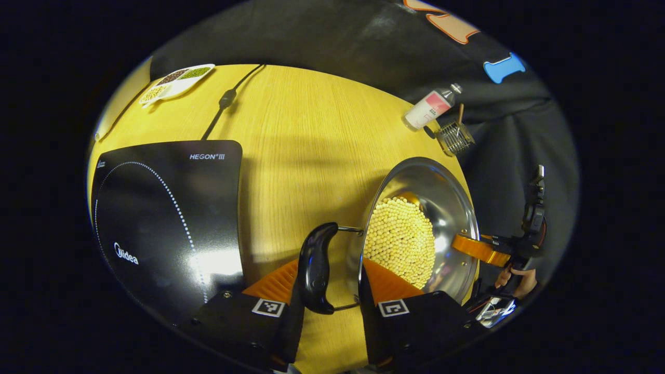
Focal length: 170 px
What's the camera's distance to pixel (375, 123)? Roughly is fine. 12 inches
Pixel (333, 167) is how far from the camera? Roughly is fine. 9 inches
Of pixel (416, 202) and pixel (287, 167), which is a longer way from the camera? Pixel (416, 202)
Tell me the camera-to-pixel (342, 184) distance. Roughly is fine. 8 inches
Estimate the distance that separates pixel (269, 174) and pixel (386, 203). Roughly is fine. 6 inches
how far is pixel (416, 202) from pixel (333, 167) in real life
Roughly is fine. 5 inches
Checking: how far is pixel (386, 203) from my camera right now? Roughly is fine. 8 inches
